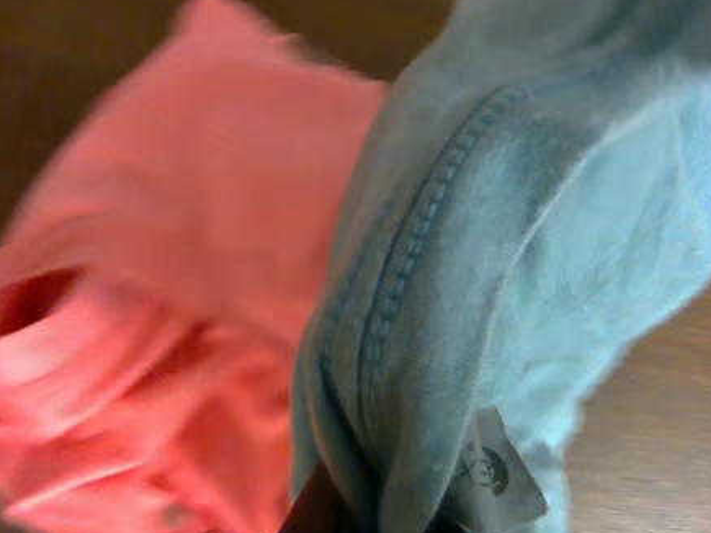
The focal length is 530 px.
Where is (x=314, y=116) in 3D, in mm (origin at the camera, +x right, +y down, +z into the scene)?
(-15, -57, 203)

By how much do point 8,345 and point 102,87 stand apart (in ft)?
0.420

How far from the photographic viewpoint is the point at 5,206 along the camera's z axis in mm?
236

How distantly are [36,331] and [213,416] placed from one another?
2.67 inches

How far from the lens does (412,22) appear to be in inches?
9.62

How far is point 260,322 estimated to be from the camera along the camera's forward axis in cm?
18.7

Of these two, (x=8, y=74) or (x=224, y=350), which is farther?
(x=8, y=74)

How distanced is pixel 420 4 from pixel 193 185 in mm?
138

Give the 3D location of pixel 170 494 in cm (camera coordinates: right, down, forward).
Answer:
(-6.6, 8.2, 19.1)

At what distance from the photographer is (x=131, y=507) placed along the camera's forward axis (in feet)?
0.606

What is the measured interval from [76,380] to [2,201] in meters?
0.111

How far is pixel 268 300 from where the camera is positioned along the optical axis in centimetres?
18.7

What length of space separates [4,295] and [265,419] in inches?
3.91

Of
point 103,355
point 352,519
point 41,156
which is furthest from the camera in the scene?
point 41,156

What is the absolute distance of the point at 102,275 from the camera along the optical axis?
17.5 cm

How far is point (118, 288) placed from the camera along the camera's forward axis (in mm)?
176

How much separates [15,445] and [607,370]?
239 millimetres

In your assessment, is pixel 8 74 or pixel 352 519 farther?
pixel 8 74

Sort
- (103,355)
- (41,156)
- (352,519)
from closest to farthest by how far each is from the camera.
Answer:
(352,519)
(103,355)
(41,156)

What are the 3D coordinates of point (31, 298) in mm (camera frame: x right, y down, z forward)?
(-109, 11, 183)

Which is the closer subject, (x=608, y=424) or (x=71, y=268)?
(x=71, y=268)

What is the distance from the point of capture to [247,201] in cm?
19.4

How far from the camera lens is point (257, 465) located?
195 mm
